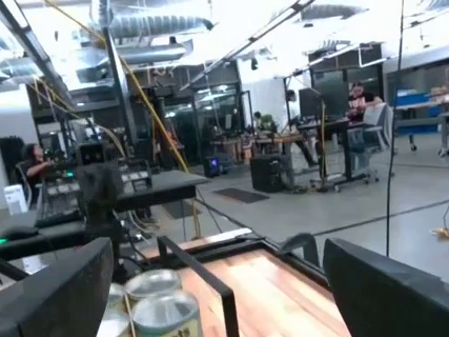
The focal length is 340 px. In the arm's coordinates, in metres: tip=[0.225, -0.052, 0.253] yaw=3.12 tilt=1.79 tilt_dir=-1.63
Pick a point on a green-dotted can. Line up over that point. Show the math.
Green-dotted can: at (157, 282)
Spot straight below the gripper: below the picture
Offset right in the picture ≈ -0.067 m
Offset up in the picture ≈ 0.275 m
Picture right, in the arm's axes = (cos(yaw), sin(yaw)) = (cos(3.12), sin(3.12)) = (-1.000, 0.022)
Picture up, in the arm's axes = (-sin(yaw), cos(yaw)) = (-0.022, -1.000)
Move = offset right × picture right + offset up × picture up = -0.067 × (-1.000, 0.022) + 0.275 × (-0.022, -1.000) = (0.061, -0.276) m
Target = tip + move = (0.225, -0.052) + (0.061, -0.276) = (0.286, -0.328) m
Length of the move = √(0.061² + (-0.276)²) = 0.283 m
Already lined up (within 0.02 m)? 0.283 ≥ 0.02, so no
